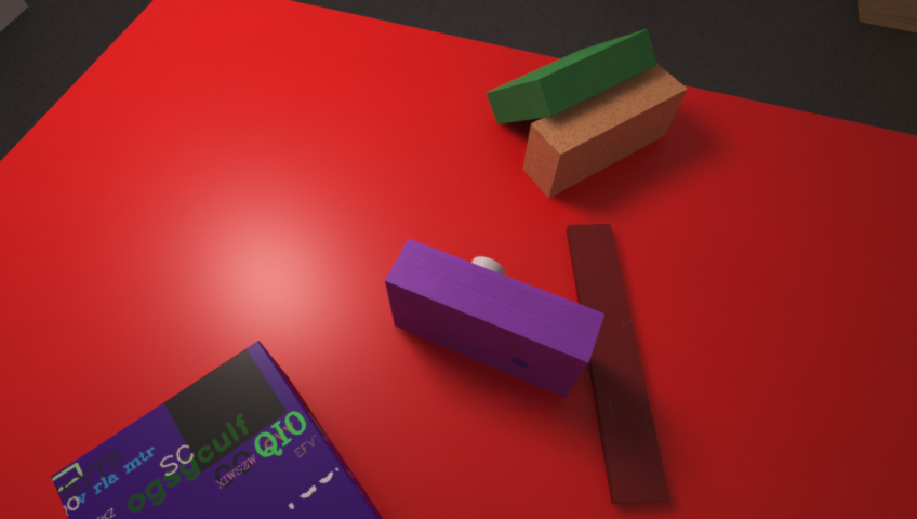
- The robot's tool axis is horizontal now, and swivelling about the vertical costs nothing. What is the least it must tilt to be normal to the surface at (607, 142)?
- ~0°
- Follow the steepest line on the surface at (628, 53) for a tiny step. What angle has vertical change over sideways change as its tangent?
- ~45°
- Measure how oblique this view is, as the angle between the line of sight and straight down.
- ~30°
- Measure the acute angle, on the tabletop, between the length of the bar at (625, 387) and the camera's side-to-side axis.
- ~88°
